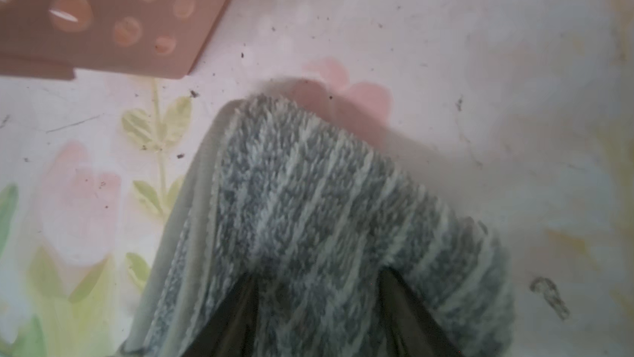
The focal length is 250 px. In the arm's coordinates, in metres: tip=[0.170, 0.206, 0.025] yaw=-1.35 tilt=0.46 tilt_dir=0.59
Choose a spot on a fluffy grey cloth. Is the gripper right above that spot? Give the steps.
Fluffy grey cloth: at (295, 207)
Where the gripper would land: (317, 286)
Gap right in the image: about -0.007 m
Gap up in the image: about 0.029 m
Image right, in the arm's axes = (cos(yaw), sin(yaw)) = (cos(-1.35), sin(-1.35)) = (0.219, -0.976)
Image up, in the arm's axes = (-sin(yaw), cos(yaw)) = (0.976, 0.219)
Move = gap right * image right + gap up * image up = -0.007 * (0.219, -0.976) + 0.029 * (0.976, 0.219) = (0.027, 0.013) m
Goal = tip + move = (0.170, 0.206) + (0.027, 0.013) = (0.197, 0.219) m
Length of the move = sqrt(0.027^2 + 0.013^2) = 0.030 m
Lined up (within 0.02 m)? 0.030 >= 0.02, so no
